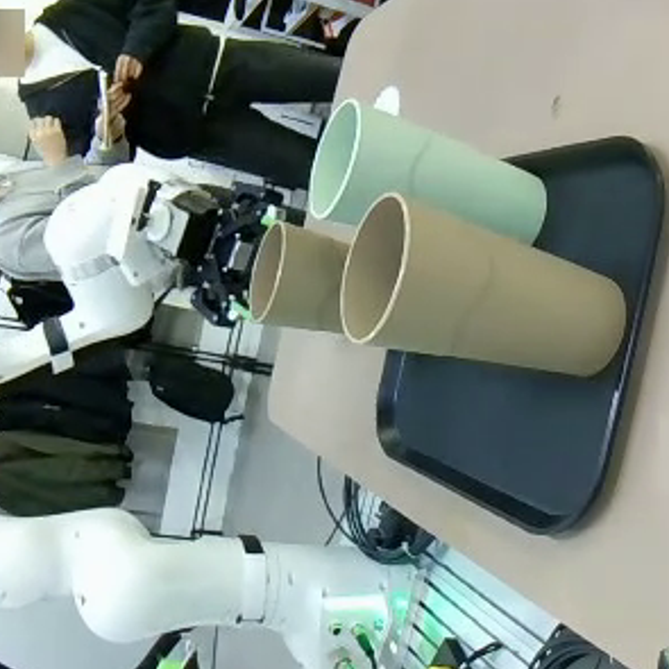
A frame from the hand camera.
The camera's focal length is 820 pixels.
Q: Do you know how wide the tan cup near x=438, y=284 is? (Unit: inches)
A: 2.8 inches.
Q: How far is it from the tan cup near x=438, y=284 over to the black tray near x=520, y=441? (Unit: inches)
A: 7.4 inches.
Q: Ranking the tan cup near x=438, y=284 and the black tray by distance from the camera, which comes out farther?
A: The black tray.
Q: Please tell me how long the tan cup near x=438, y=284 is. (Unit: inches)
A: 6.8 inches.
